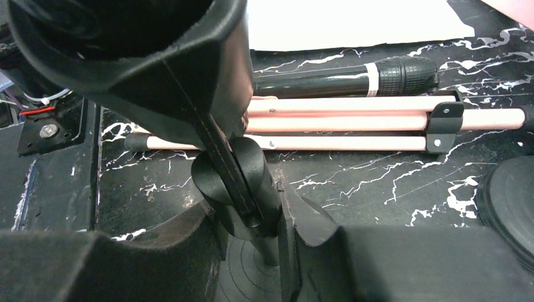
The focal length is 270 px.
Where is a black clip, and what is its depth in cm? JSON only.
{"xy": [446, 117], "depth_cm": 24.3}
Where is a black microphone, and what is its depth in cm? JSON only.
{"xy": [399, 75], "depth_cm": 27.7}
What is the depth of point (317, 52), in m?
0.366
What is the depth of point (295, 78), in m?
0.296
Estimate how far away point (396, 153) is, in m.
0.270
